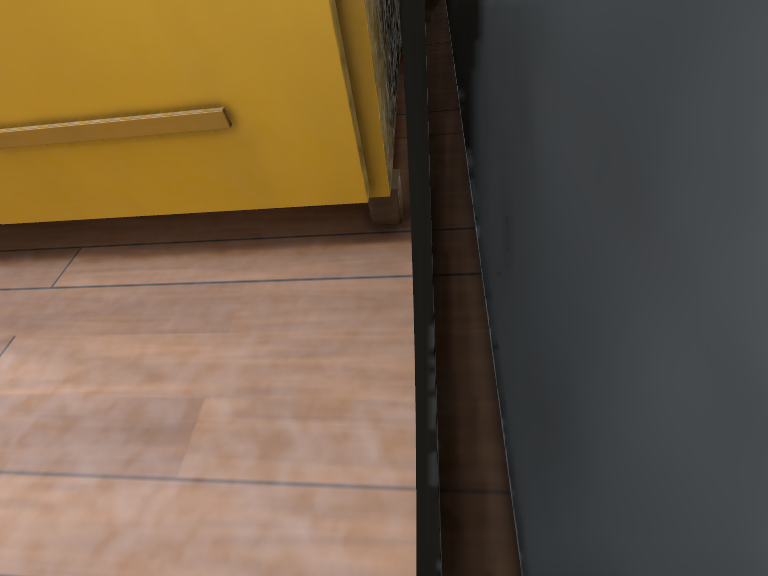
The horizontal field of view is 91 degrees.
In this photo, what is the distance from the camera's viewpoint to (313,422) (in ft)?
1.984

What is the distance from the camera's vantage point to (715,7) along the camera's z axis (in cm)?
12.9

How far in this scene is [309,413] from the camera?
0.615 meters

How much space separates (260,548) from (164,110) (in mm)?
676

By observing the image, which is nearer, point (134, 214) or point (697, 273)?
point (697, 273)

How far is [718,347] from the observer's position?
0.132 metres

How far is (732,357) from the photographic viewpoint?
0.126m

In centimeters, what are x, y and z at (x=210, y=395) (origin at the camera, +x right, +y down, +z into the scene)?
(-30.3, 18.8, 65.6)

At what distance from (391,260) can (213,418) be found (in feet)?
1.456

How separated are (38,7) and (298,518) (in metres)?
0.779

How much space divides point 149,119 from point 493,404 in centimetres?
71.7

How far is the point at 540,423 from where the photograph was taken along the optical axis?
36.2 cm

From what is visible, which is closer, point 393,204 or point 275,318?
point 275,318

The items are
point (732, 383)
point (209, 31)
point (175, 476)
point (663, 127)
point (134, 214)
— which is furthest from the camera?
point (134, 214)

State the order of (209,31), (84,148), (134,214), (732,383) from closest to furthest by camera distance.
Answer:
(732,383) < (209,31) < (84,148) < (134,214)

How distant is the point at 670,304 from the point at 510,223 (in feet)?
1.078

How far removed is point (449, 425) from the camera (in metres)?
0.576

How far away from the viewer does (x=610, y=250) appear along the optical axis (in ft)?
0.688

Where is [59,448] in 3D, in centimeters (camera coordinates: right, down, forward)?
(-54.5, 26.9, 63.0)

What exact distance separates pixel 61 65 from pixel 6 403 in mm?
605

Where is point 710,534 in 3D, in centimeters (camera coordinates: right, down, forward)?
(12.1, 9.1, 13.9)

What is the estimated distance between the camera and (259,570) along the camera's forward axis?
0.493 metres
